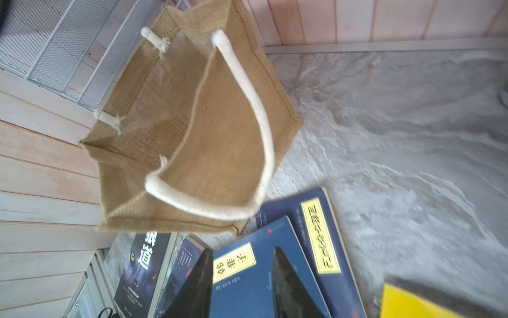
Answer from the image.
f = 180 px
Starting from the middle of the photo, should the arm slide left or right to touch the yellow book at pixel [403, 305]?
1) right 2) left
1)

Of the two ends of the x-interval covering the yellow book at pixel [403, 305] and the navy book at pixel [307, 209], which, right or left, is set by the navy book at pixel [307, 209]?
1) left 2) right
1)

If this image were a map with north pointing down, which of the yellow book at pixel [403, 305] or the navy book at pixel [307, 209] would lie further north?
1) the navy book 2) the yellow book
2)

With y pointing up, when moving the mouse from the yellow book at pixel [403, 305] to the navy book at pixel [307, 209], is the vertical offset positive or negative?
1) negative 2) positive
2)

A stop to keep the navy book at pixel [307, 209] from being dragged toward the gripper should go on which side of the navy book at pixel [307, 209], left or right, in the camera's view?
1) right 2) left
2)

